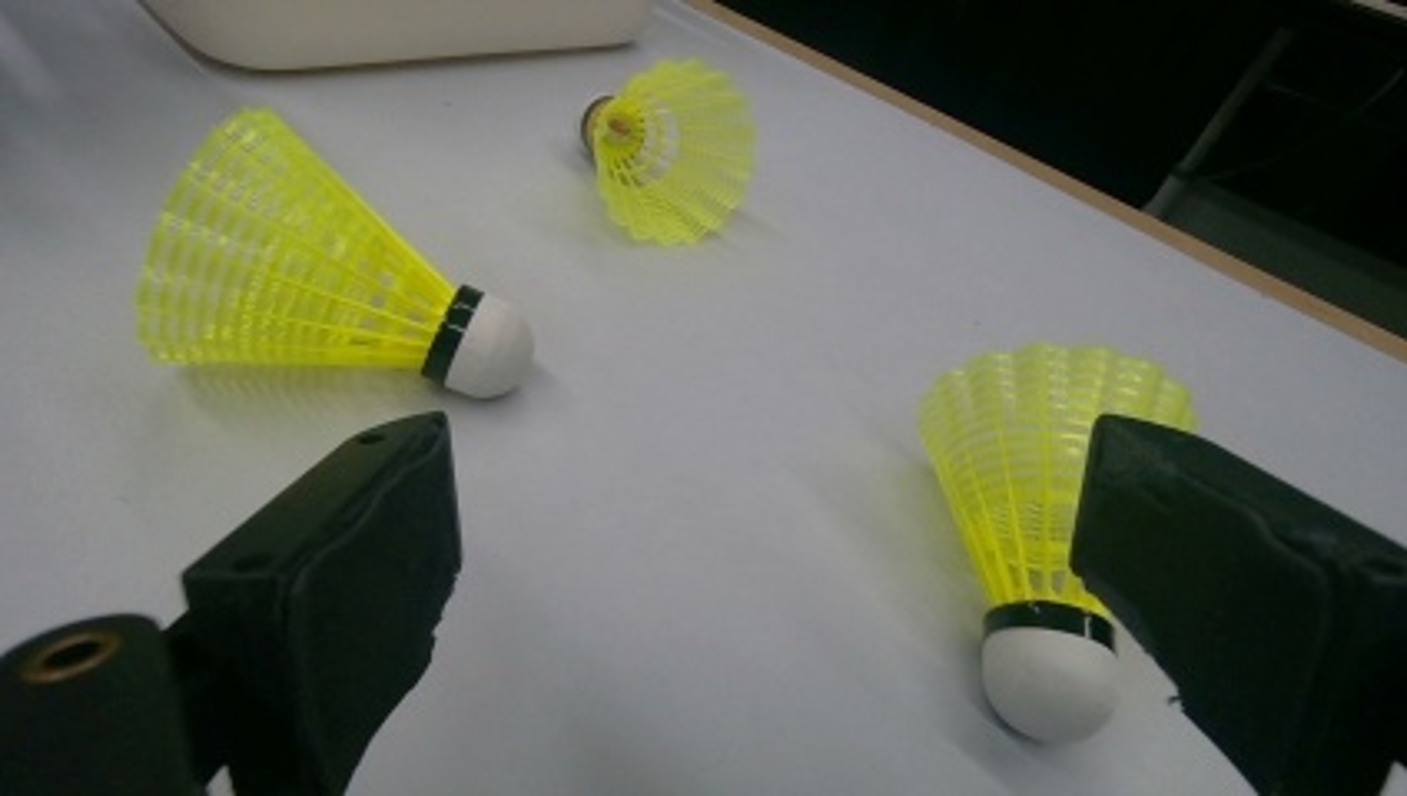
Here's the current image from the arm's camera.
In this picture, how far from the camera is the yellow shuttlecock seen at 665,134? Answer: Looks like 28.2cm.
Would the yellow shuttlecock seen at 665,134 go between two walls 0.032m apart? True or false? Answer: False.
